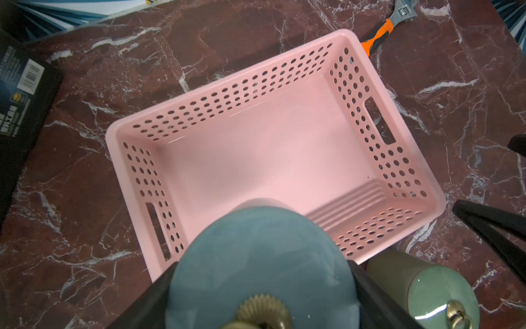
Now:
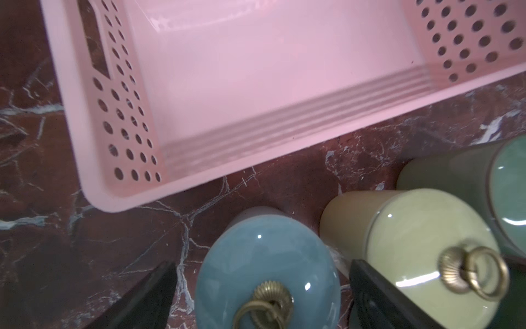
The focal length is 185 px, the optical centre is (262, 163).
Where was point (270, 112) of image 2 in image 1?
hidden
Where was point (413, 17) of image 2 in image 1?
[364, 147]
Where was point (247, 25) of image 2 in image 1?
[248, 170]
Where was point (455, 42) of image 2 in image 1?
[392, 174]
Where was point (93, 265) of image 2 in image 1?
out of view
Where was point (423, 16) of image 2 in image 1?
[370, 148]
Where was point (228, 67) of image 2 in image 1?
[238, 204]
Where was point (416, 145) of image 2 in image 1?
hidden
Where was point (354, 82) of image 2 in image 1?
[328, 200]
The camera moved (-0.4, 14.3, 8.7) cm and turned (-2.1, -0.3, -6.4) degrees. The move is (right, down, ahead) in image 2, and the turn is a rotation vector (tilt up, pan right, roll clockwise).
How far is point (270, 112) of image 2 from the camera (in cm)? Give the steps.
Same point in image 1: hidden, so can't triangulate
Estimated depth ≈ 20.0 cm
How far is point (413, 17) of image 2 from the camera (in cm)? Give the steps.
Same point in image 1: (364, 147)
Lens distortion: small, but non-square pixels can throw off triangulation
Estimated depth ≈ 21.5 cm
